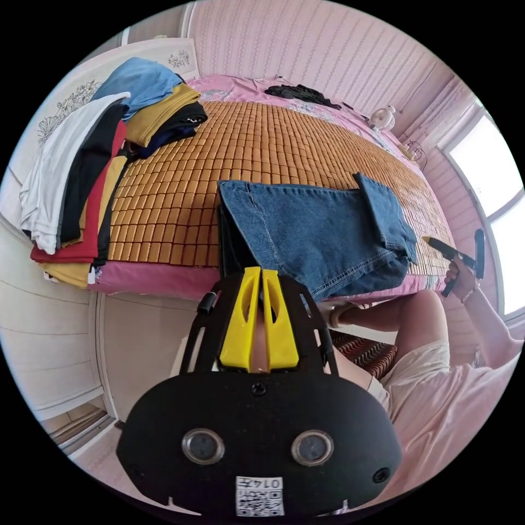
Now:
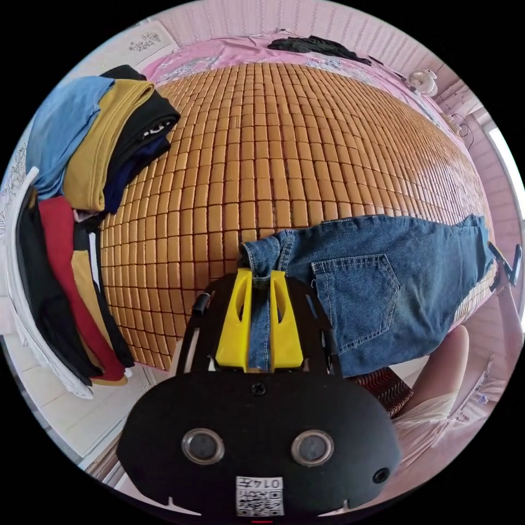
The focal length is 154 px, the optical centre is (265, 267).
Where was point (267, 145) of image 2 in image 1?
[252, 142]
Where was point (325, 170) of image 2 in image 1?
[283, 155]
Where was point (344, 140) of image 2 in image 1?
[297, 146]
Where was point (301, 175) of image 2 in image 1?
[269, 155]
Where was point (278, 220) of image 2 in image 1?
[253, 168]
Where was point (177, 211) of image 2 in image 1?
[194, 160]
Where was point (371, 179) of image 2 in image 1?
[312, 163]
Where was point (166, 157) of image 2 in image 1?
[192, 138]
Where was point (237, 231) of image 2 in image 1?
[230, 169]
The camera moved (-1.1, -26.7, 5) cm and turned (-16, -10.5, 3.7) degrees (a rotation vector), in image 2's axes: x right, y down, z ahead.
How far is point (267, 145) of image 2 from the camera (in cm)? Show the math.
In image 1: (252, 142)
Lens distortion: too large to triangulate
Depth by eye ≈ 21.5 cm
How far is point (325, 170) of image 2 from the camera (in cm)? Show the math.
In image 1: (283, 155)
Lens distortion: too large to triangulate
Depth by eye ≈ 21.6 cm
